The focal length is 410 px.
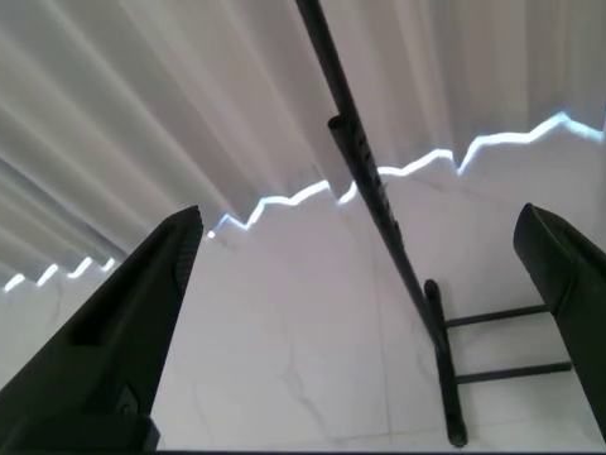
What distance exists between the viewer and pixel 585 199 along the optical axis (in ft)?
3.463

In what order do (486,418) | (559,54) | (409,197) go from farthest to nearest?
(409,197) → (559,54) → (486,418)

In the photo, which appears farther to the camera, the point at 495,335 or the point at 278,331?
the point at 278,331

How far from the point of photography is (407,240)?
121.5cm

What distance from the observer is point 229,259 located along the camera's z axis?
1483mm

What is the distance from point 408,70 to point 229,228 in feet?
2.797

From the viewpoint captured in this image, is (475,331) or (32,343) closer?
(475,331)

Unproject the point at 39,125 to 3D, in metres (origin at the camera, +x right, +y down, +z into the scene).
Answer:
(-0.771, -0.298, 1.241)

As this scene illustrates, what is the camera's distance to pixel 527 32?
3.340 feet

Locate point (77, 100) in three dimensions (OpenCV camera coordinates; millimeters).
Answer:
(-630, -356, 1181)

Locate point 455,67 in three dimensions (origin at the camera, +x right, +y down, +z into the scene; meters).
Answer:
(0.420, -0.439, 1.104)

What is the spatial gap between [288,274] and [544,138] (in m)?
0.908

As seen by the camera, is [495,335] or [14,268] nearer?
[495,335]

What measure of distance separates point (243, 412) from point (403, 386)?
1.462 ft

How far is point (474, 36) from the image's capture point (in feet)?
3.428

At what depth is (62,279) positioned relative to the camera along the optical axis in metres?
1.768

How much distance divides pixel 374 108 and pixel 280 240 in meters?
0.546

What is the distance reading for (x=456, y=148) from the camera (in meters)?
1.260

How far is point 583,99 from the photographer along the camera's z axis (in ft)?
3.633

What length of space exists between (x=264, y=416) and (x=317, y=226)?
61.3cm

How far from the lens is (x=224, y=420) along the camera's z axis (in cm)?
112.7

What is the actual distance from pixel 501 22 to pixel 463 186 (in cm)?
46.0

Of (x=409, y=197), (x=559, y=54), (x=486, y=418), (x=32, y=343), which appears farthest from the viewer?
(x=32, y=343)
